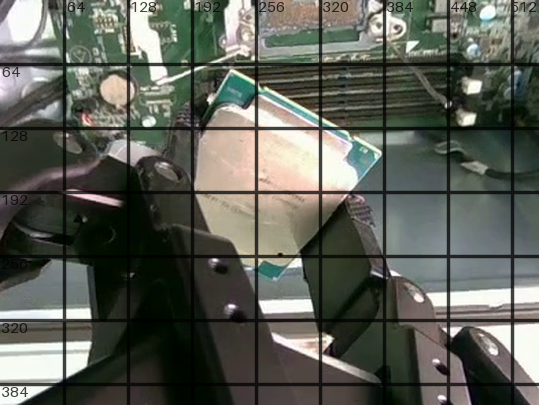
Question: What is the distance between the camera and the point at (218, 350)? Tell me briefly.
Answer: 0.071 meters or so.

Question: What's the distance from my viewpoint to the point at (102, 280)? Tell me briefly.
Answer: The depth is 0.109 meters.

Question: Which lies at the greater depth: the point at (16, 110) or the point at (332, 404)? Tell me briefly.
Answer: I think the point at (16, 110).

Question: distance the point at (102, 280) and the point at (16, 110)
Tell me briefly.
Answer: ~0.260 meters

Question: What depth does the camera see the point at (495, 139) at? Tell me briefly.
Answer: Close to 0.331 meters.

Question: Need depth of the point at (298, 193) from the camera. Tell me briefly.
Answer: About 0.151 meters.

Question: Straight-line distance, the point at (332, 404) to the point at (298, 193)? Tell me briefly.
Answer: It's about 0.074 meters.

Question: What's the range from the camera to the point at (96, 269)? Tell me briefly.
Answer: 0.109 meters, roughly.

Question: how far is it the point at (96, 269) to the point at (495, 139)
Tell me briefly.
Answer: 0.283 meters

